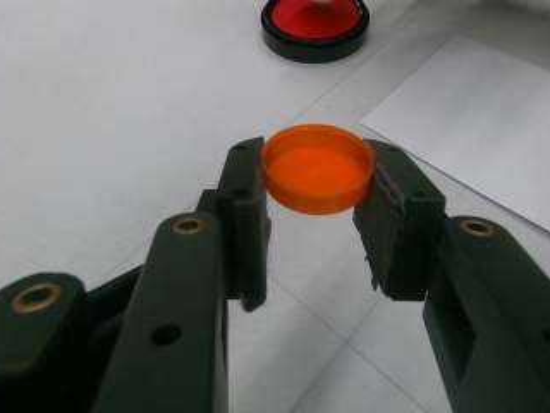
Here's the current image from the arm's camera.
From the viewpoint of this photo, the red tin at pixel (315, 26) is 22.9 centimeters away.
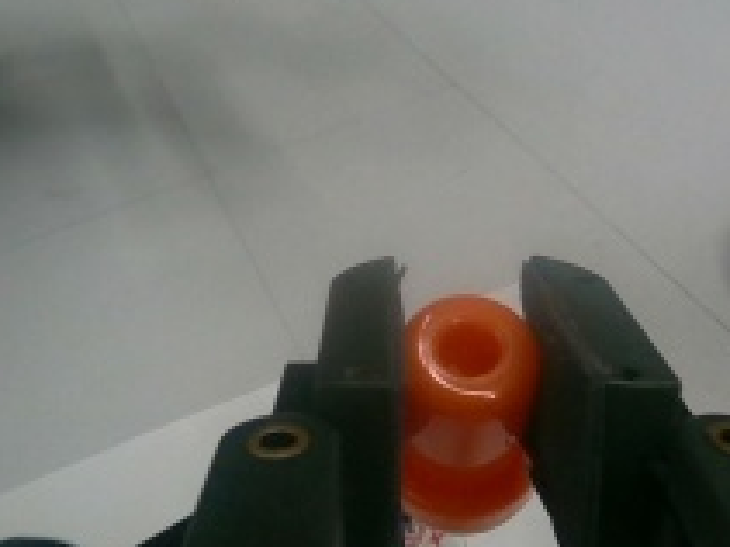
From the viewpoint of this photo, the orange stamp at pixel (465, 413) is 8.0 centimeters away.
